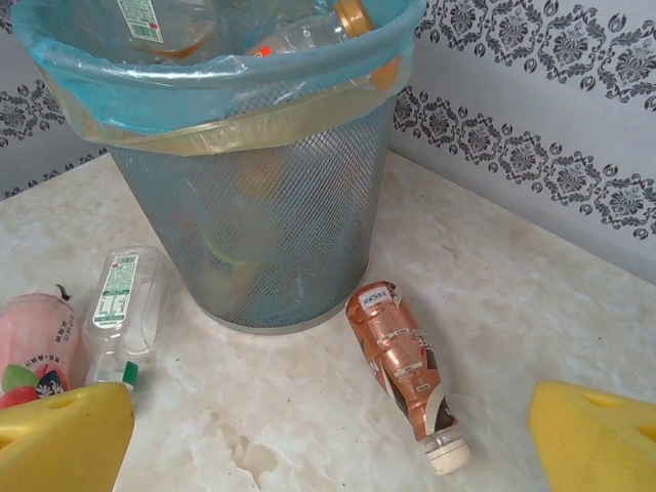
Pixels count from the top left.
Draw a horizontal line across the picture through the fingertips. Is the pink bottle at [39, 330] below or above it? In the picture, the pink bottle at [39, 330] is above the fingertips.
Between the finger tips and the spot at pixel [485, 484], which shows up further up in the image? The finger tips are further up in the image.
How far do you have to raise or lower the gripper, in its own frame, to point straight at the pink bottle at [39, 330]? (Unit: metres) Move the gripper 0.143 m down.
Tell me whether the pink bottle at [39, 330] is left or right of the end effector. Left, judging by the image.
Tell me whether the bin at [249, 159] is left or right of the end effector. Left, judging by the image.
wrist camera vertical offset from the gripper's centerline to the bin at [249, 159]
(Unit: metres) 0.018 m up relative to the gripper axis.
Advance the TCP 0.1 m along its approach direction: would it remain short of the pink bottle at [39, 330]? yes
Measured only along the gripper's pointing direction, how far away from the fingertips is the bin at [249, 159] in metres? 0.164 m forward.
